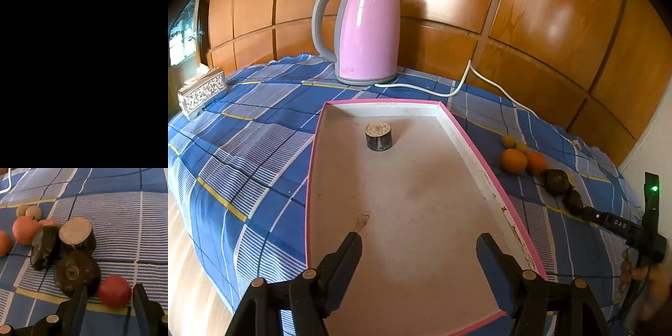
How far apart are the point at x=15, y=298 and the small round red fruit located at x=114, y=290 in real space, point to point?
4.5 inches.
Of the point at x=121, y=285 and the point at x=15, y=298, is the latter farther from the camera? Reply YES or NO.
YES.
the depth at the small round red fruit located at x=114, y=290?
4.3 inches.
I need to know: is the point at x=33, y=193 nearer the camera than the point at x=126, y=316 is? Reply YES or NO.
NO.
